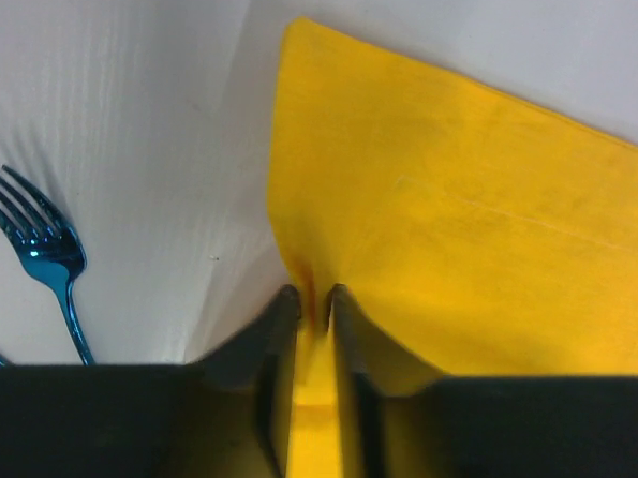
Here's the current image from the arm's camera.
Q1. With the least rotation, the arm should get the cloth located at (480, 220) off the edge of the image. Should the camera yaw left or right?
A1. left

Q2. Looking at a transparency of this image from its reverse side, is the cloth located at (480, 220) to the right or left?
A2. left

